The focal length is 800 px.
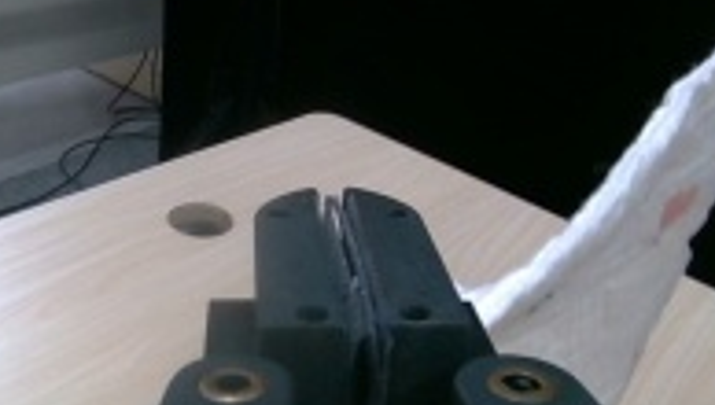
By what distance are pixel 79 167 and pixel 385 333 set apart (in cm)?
195.0

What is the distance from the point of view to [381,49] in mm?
1337

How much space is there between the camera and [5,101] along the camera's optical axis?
2064 mm

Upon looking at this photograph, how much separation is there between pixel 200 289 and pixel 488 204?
0.926 ft

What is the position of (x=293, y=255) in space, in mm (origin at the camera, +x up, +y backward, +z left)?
(-6, -91, 8)

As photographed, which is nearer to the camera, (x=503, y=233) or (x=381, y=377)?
(x=381, y=377)

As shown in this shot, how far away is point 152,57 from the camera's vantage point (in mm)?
2176

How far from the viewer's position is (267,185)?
65.9 cm

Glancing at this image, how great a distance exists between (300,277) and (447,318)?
1.6 cm

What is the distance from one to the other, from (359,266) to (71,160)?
1.95 metres

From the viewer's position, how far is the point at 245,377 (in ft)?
0.23

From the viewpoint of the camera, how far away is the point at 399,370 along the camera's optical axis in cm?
7.8

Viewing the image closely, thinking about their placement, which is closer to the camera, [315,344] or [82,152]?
[315,344]

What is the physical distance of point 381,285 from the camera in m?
0.09

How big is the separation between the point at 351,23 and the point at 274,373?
1.33 m

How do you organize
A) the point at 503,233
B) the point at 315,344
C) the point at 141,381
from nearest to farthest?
the point at 315,344 < the point at 141,381 < the point at 503,233

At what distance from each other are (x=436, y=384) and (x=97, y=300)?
449 mm

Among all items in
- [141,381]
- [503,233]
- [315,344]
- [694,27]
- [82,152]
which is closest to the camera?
[315,344]

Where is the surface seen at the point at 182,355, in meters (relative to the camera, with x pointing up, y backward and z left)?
(-0.091, -0.464, 0.104)

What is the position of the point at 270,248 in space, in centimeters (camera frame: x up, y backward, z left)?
(-0.5, -9.3, 1.0)

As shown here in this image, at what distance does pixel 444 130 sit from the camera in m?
1.31

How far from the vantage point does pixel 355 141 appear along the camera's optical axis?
76.4 cm

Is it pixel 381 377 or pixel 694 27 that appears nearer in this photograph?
pixel 381 377
